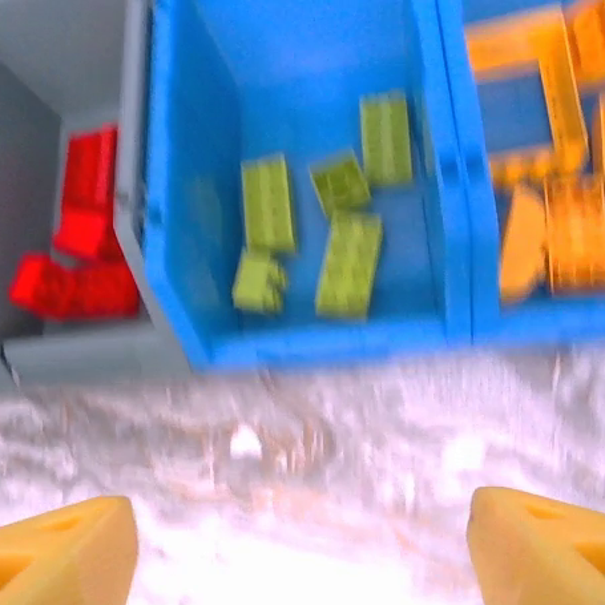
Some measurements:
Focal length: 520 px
> For a person standing where the camera is and facing the same way, which hand, right or left, is nearer to the grey container at (25,73)?
A) right
B) left
B)
> If the two vertical halves of the frame changed places, would the grey container at (25,73) be found to the right of the centre line?
A) no
B) yes
B)
